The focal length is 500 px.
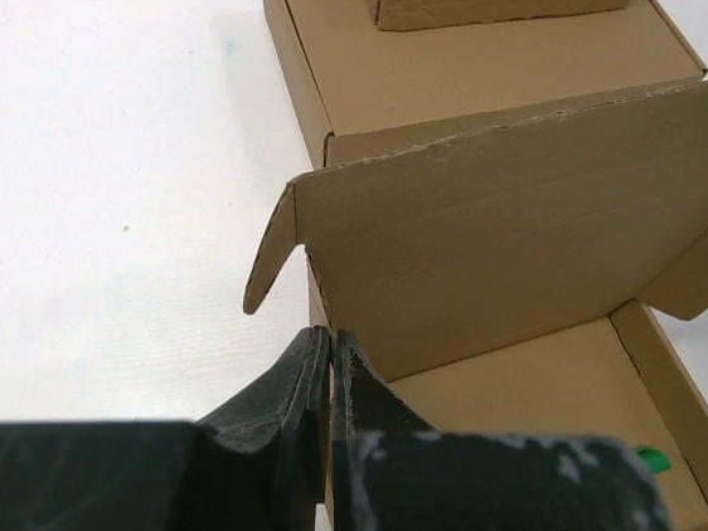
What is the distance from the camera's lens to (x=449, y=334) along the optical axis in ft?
0.788

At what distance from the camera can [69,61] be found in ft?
1.192

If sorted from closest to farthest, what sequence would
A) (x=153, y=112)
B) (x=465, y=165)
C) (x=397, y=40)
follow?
(x=465, y=165)
(x=397, y=40)
(x=153, y=112)

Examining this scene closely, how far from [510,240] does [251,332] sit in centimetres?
16.3

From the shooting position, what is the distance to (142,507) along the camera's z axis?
3.0cm

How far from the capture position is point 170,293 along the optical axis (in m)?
0.290

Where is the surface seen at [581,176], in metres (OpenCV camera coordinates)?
(0.073, -0.029, 0.160)

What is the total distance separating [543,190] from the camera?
16.0 centimetres

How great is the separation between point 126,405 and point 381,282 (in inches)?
6.77

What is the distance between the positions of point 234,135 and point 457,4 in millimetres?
168

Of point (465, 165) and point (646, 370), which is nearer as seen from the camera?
point (465, 165)

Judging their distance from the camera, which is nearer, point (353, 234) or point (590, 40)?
point (353, 234)

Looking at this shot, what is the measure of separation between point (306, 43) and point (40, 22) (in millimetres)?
229

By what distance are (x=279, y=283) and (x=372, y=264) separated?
14.6 cm

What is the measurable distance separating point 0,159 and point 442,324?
30.5 cm

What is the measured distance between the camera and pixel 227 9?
15.77 inches

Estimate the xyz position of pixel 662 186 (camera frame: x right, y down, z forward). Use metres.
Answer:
(0.113, -0.029, 0.181)

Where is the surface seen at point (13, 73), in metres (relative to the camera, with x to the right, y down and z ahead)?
(-0.245, -0.138, 0.353)

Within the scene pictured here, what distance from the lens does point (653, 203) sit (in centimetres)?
19.0

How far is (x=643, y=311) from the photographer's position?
282mm

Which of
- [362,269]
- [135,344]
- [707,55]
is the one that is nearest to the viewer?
[362,269]

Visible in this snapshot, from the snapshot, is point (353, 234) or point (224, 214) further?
point (224, 214)

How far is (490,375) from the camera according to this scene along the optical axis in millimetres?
280
